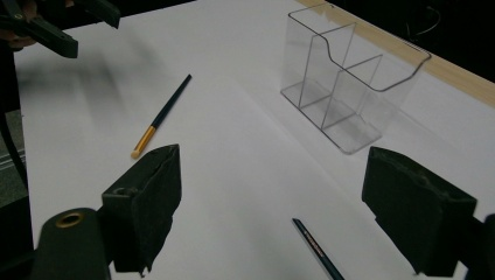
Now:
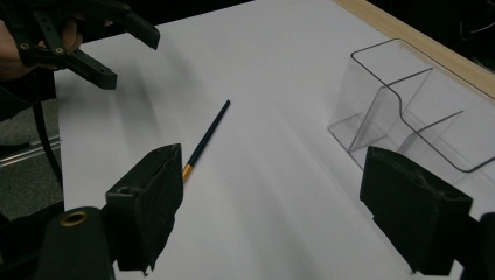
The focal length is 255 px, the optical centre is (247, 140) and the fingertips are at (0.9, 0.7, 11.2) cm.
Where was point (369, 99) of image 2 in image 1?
[306, 51]
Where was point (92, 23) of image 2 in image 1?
[53, 3]
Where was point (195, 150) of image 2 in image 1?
[159, 114]
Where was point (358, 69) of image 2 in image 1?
[295, 24]
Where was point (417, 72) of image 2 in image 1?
[343, 25]
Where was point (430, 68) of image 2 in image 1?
[353, 22]
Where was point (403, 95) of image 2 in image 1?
[331, 40]
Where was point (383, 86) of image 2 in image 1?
[315, 35]
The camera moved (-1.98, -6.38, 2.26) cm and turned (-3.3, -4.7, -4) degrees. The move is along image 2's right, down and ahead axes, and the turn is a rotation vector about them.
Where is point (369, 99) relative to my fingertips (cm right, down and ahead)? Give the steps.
Match in image 1: (306, 51)
Lens distortion: small
With the camera's turn undone = (306, 51) rotated by (3.3, 4.7, 4) degrees = (337, 37)
Shift in y = 37 - 99 = -62 px
Pixels from centre = 37 - 140 = -103 px
Depth = (focal length · move down - pixels from centre · move ahead) / shift = (255 · (-6.38) - (-103) · 2.26) / (-62) = (-1626.9 - (-232.78)) / (-62) = -1394.12 / (-62) = 22.5 cm
Right of the camera = (x - centre x) · depth / focal length = (369 - 247) · 22.5 / 255 = 10.8 cm
Down from the camera = (y - centre y) · depth / focal length = (99 - 140) · 22.5 / 255 = -3.6 cm
Offset = (right, down, depth) - fingertips = (10.8, -3.6, 22.5) - (0.9, 0.7, 11.2) = (9.9, -4.3, 11.3) cm
If I closed now, would that point be between the fingertips? no
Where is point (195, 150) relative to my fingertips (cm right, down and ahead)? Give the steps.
Match in image 1: (159, 114)
Lens distortion: small
With the camera's turn undone = (159, 114) rotated by (3.3, 4.7, 4) degrees = (184, 95)
Shift in y = 95 - 150 = -55 px
Pixels from centre = 95 - 140 = -45 px
Depth = (focal length · move down - pixels from centre · move ahead) / shift = (255 · (-6.38) - (-45) · 2.26) / (-55) = (-1626.9 - (-101.7)) / (-55) = -1525.2 / (-55) = 27.7 cm
Right of the camera = (x - centre x) · depth / focal length = (195 - 247) · 27.7 / 255 = -5.6 cm
Down from the camera = (y - centre y) · depth / focal length = (150 - 140) · 27.7 / 255 = 1.1 cm
Offset = (right, down, depth) - fingertips = (-5.6, 1.1, 27.7) - (0.9, 0.7, 11.2) = (-6.5, 0.4, 16.5) cm
If I closed now, would that point be between the fingertips? no
